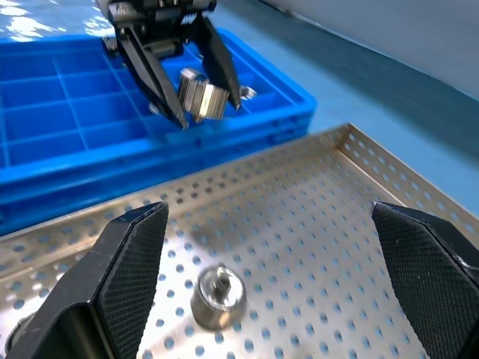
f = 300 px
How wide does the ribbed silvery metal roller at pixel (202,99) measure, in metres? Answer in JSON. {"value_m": 0.026}
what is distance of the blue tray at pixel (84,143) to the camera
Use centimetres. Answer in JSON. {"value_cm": 27.1}
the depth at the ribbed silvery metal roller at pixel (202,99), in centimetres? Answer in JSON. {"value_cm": 21.5}
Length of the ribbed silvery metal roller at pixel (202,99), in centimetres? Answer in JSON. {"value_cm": 3.8}
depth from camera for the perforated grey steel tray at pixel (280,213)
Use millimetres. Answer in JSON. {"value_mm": 286}
